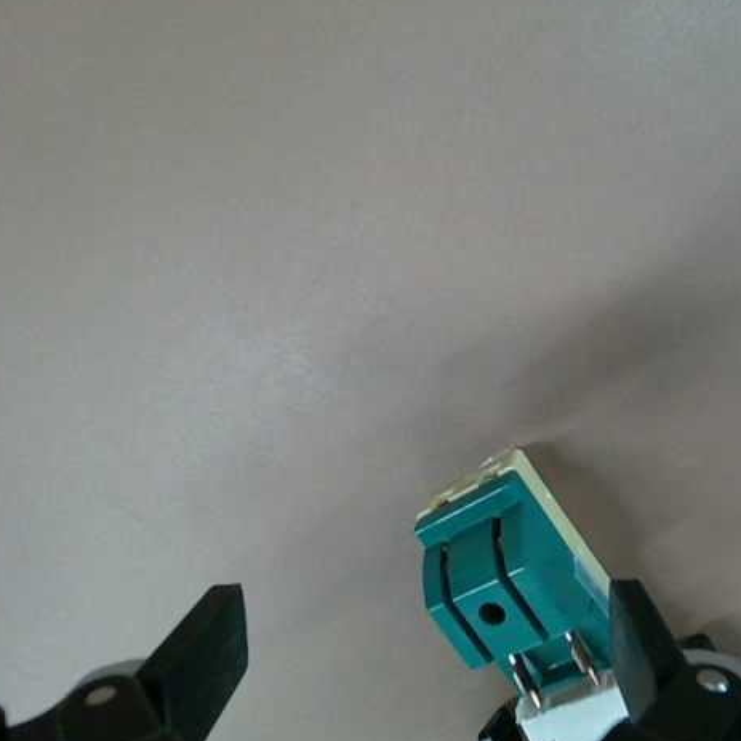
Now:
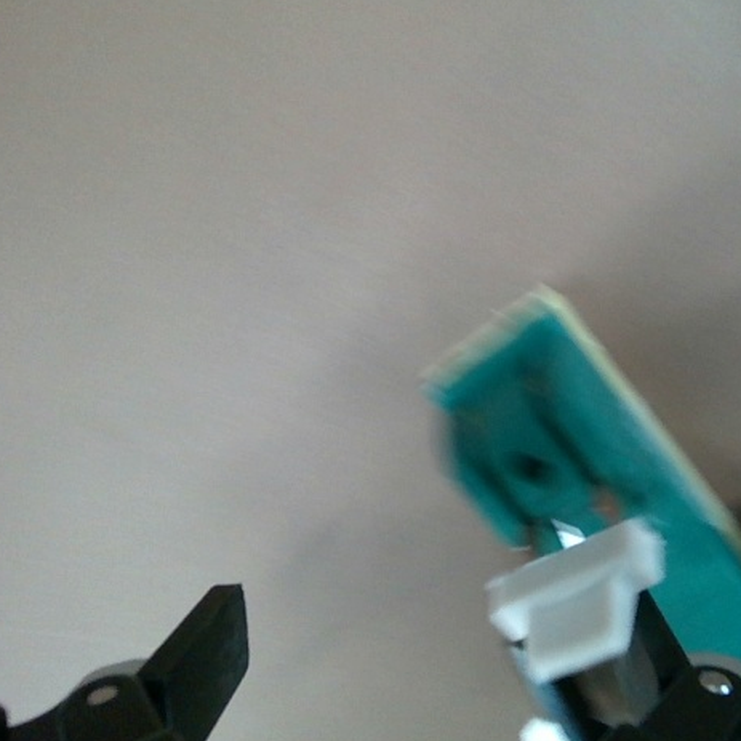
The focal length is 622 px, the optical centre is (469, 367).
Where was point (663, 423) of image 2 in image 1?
[605, 561]
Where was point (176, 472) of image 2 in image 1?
[199, 555]
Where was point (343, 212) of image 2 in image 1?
[357, 372]
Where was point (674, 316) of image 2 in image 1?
[618, 482]
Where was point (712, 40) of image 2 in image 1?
[658, 286]
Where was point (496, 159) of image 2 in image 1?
[484, 350]
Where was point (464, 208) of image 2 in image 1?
[456, 383]
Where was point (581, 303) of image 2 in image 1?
[545, 464]
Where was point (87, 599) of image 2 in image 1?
[109, 649]
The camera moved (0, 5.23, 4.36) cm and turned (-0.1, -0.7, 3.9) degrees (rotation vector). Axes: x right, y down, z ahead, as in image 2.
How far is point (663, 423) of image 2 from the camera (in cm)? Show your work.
Match in image 1: (605, 561)
Lens distortion: small
Without the rotation = (605, 561) rotated by (0.1, 0.7, -3.9) degrees = (626, 550)
Disparity in y = 550 - 423 = 127 px
Pixels from centre = 550 - 367 = 183 px
Depth = (focal length · move down - pixels from centre · move ahead) / disparity = (622 · 5.23 - 183 · 4.36) / 127 = (3253.06 - 797.88) / 127 = 2455.18 / 127 = 19.3 cm
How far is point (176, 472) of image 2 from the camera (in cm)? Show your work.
Match in image 1: (199, 555)
Lens distortion: small
Without the rotation = (199, 555) rotated by (0.1, 0.7, -3.9) degrees = (221, 570)
Disparity in y = 570 - 472 = 98 px
Pixels from centre = 570 - 367 = 203 px
Depth = (focal length · move down - pixels from centre · move ahead) / disparity = (622 · 5.23 - 203 · 4.36) / 98 = (3253.06 - 885.08) / 98 = 2367.98 / 98 = 24.2 cm
